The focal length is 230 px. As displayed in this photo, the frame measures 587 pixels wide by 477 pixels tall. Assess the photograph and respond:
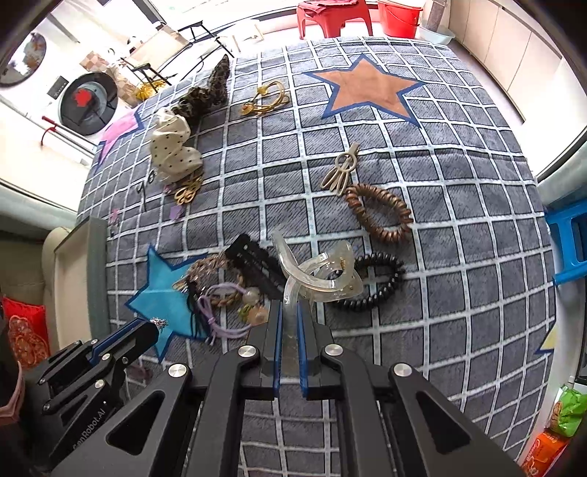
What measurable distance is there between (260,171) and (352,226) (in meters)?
0.103

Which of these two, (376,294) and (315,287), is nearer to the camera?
(315,287)

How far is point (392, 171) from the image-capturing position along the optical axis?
0.590ft

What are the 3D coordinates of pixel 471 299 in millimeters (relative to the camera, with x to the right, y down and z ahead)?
(156, 42, 141)

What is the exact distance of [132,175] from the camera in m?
0.272

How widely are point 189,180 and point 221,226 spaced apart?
8.0 centimetres

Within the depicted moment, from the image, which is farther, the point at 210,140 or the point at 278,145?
the point at 210,140

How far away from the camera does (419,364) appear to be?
0.143 metres

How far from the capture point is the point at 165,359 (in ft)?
0.647

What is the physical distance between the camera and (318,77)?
8.88 inches

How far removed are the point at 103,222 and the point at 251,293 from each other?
27.5 centimetres

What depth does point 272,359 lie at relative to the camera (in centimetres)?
7.2

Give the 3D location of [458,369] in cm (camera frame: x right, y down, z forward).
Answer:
(14.6, 10.2, 13.1)

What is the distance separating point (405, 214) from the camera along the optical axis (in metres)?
0.155

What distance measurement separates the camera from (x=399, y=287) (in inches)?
6.34

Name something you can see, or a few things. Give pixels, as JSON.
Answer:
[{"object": "clear hair clip", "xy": [319, 275]}]

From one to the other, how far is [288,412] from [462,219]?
0.229 meters

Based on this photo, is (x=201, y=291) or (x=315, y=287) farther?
(x=201, y=291)
